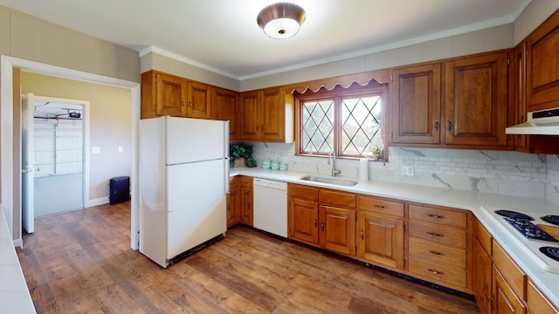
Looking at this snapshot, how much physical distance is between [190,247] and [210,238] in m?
0.28

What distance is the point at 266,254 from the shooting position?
264cm

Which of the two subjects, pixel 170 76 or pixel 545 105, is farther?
pixel 170 76

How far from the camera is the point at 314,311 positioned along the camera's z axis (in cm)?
178

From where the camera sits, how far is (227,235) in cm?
313

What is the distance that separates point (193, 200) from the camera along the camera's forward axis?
2.60m

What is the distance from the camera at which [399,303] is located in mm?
1855

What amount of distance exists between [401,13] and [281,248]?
2.70 metres

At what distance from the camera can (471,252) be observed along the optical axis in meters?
1.82

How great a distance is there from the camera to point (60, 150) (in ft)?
13.9

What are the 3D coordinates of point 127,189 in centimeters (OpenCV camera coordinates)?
(-318, 68, 465)

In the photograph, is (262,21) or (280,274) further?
(280,274)

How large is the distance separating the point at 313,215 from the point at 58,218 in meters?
4.21

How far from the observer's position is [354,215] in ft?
7.79

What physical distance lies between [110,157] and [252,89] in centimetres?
345

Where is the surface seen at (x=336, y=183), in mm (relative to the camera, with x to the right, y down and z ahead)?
(753, 351, 2938)

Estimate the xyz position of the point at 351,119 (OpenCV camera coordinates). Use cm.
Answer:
(99, -52, 305)

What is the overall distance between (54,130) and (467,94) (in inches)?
249

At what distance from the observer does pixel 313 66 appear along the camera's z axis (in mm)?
3010

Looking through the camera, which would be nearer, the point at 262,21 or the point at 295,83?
the point at 262,21

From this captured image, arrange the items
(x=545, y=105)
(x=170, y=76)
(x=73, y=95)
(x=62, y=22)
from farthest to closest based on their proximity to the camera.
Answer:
(x=73, y=95) > (x=170, y=76) > (x=62, y=22) > (x=545, y=105)

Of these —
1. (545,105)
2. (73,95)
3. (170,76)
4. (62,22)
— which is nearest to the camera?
(545,105)

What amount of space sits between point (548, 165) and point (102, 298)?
13.1 ft
